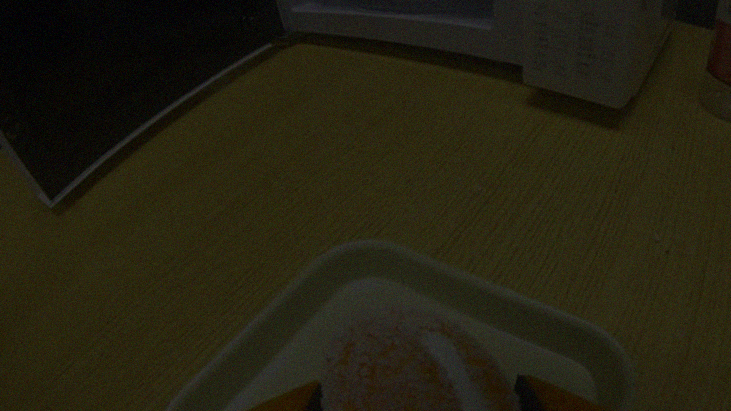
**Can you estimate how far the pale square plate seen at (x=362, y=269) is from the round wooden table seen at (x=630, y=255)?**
Around 133 millimetres

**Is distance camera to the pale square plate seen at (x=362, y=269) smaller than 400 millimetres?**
Yes

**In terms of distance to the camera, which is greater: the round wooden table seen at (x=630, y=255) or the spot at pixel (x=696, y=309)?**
The round wooden table seen at (x=630, y=255)

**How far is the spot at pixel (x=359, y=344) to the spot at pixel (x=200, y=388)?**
Around 86 millimetres

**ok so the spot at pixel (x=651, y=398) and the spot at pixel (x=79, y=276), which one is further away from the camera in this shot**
The spot at pixel (x=79, y=276)

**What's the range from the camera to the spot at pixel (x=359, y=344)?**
Around 125 millimetres

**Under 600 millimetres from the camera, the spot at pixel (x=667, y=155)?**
Yes

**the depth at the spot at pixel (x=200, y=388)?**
Around 158 millimetres

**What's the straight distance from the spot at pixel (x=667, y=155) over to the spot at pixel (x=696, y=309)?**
Around 131 millimetres

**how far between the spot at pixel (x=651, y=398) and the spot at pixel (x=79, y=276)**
Around 341 millimetres

